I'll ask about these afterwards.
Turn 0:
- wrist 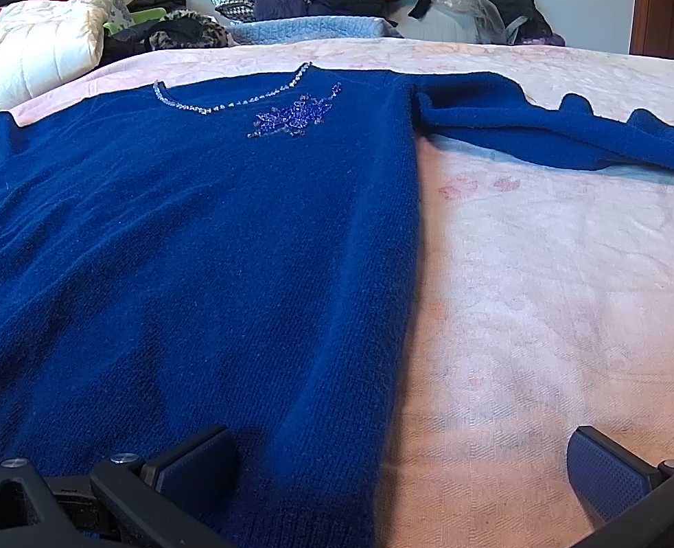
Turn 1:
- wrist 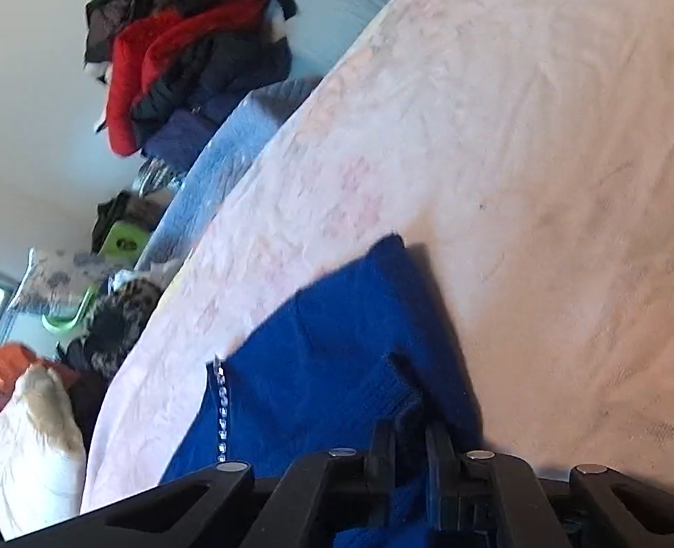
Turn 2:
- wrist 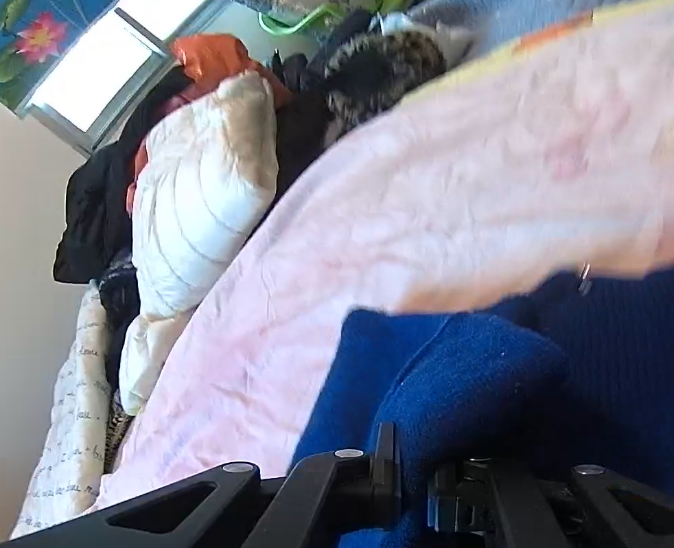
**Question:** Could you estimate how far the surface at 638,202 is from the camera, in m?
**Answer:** About 0.207 meters

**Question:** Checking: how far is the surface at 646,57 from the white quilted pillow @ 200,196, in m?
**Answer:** About 0.494 meters

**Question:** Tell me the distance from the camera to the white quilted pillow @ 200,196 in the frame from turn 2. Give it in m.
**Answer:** About 0.599 meters

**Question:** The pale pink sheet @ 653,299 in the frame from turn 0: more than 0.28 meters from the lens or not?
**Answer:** No

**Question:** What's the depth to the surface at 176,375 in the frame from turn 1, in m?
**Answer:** About 0.389 meters

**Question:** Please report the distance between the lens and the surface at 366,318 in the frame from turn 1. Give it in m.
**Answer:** About 0.186 meters

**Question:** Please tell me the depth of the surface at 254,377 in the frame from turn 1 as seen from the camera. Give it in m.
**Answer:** About 0.255 meters

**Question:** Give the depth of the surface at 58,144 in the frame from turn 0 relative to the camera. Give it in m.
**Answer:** About 0.426 meters

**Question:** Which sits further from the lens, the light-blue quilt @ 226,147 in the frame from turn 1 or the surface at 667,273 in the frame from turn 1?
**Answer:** The light-blue quilt @ 226,147 in the frame from turn 1

